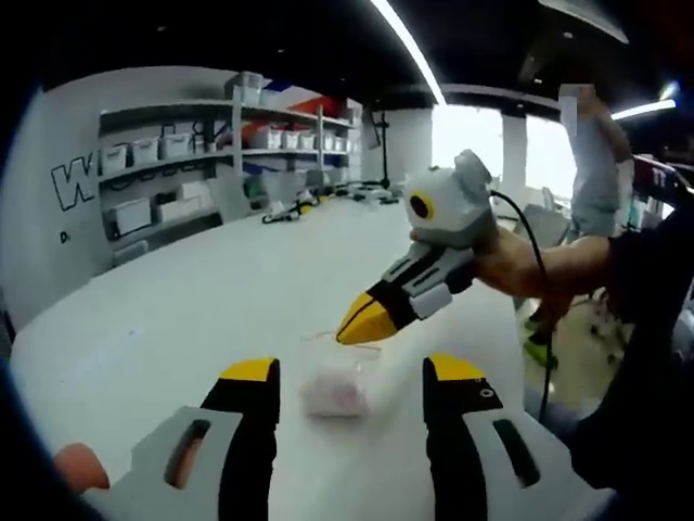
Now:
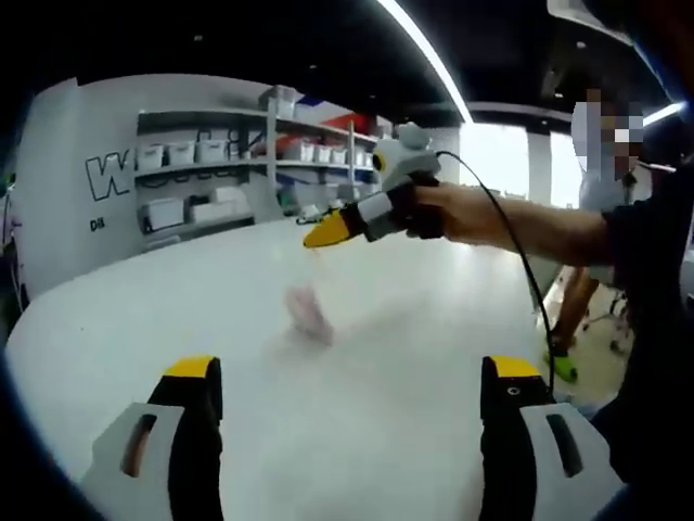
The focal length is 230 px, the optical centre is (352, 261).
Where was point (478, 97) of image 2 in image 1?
[453, 79]
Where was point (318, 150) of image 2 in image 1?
[285, 136]
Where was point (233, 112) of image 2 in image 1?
[197, 103]
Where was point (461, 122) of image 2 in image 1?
[434, 103]
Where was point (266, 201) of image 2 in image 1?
[231, 194]
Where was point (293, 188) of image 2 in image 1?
[261, 177]
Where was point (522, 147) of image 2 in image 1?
[496, 128]
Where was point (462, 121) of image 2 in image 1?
[435, 102]
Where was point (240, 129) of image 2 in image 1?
[205, 120]
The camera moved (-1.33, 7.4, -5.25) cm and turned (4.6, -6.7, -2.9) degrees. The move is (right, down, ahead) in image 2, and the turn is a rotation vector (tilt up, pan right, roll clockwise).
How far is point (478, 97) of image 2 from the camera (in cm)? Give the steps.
Same point in image 1: (453, 79)
Lens distortion: too large to triangulate
Depth by eye ~ 314.8 cm
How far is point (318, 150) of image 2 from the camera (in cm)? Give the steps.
Same point in image 1: (285, 136)
Lens distortion: too large to triangulate
Depth by eye ~ 280.5 cm
